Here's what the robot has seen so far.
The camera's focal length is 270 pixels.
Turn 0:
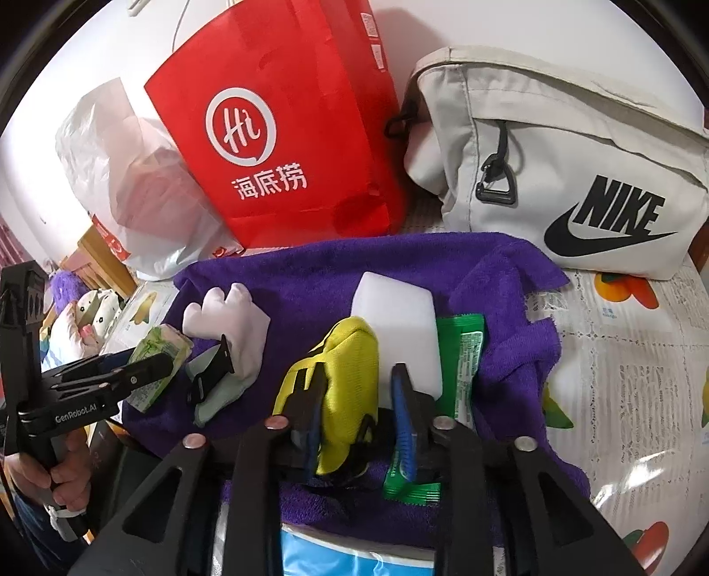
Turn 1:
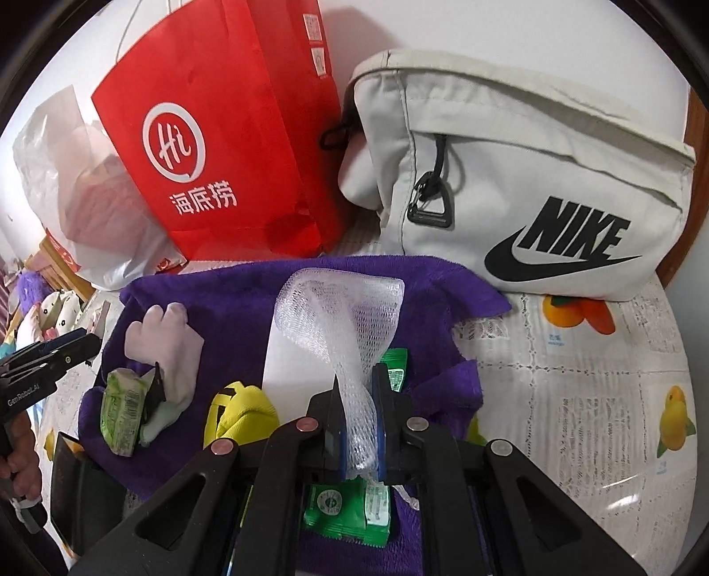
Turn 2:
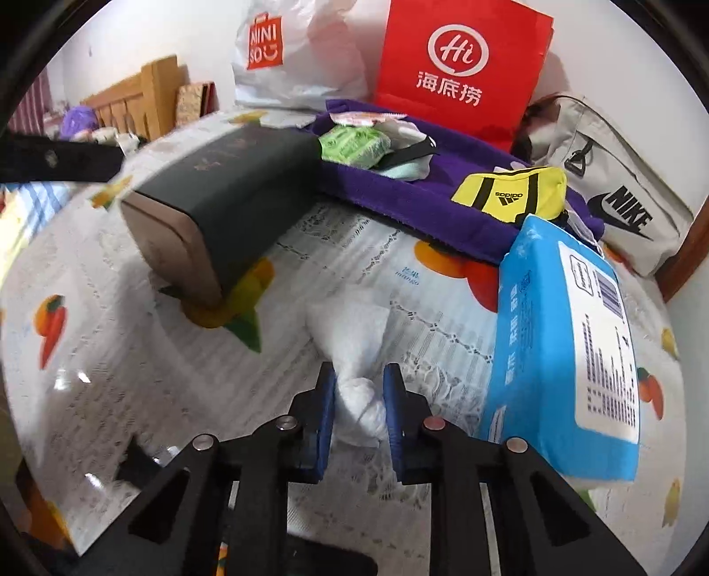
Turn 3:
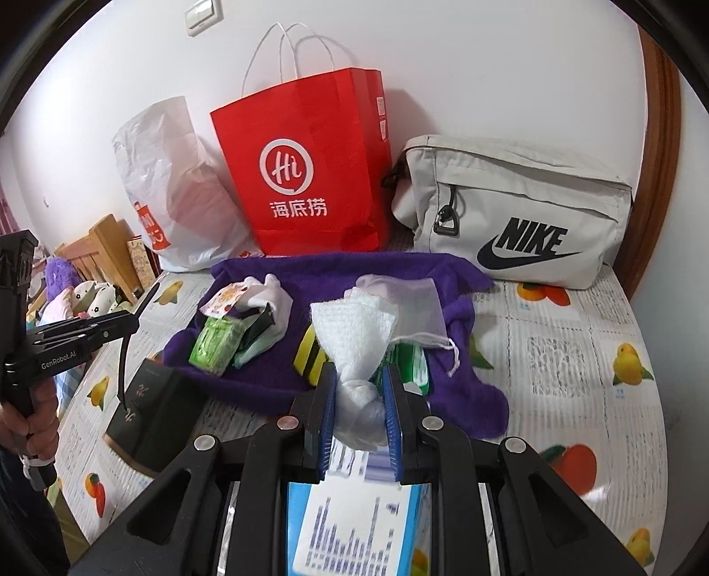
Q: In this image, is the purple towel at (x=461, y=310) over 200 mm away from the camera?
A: Yes
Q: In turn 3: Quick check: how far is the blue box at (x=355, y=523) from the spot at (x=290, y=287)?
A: Taking depth into account, the blue box at (x=355, y=523) and the spot at (x=290, y=287) are 310 mm apart.
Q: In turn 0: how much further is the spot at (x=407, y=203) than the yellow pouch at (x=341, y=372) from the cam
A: The additional distance from the camera to the spot at (x=407, y=203), beyond the yellow pouch at (x=341, y=372), is 171 mm.
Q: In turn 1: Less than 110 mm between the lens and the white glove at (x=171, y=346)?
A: No
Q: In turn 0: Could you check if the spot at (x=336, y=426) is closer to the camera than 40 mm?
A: No
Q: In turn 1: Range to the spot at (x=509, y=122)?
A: In camera coordinates, the spot at (x=509, y=122) has a depth of 120 mm.
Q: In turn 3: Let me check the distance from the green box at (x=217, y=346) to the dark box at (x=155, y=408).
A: The vector from the green box at (x=217, y=346) to the dark box at (x=155, y=408) has a length of 104 mm.
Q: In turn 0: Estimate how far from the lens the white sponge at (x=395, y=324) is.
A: The white sponge at (x=395, y=324) is at a depth of 148 mm.
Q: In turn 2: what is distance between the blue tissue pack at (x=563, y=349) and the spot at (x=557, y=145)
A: The straight-line distance between the blue tissue pack at (x=563, y=349) and the spot at (x=557, y=145) is 366 mm.
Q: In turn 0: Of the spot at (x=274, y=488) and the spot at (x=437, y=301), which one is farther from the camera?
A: From the camera's viewpoint, the farther of the spot at (x=437, y=301) and the spot at (x=274, y=488) is the spot at (x=437, y=301).
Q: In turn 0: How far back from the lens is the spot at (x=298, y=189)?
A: The spot at (x=298, y=189) has a depth from the camera of 239 mm.
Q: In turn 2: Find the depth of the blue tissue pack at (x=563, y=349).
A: The camera sees the blue tissue pack at (x=563, y=349) at a depth of 90 mm.
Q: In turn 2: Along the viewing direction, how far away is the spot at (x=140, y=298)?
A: The distance between the camera and the spot at (x=140, y=298) comes out to 136 mm.
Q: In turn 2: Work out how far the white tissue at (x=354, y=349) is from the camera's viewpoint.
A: In camera coordinates, the white tissue at (x=354, y=349) has a depth of 121 mm.
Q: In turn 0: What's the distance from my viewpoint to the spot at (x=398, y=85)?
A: Looking through the camera, the spot at (x=398, y=85) is about 226 mm away.
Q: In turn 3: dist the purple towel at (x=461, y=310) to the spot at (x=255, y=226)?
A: The spot at (x=255, y=226) lies at a distance from the purple towel at (x=461, y=310) of about 357 mm.
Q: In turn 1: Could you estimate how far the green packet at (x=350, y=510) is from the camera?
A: The green packet at (x=350, y=510) is at a depth of 114 mm.
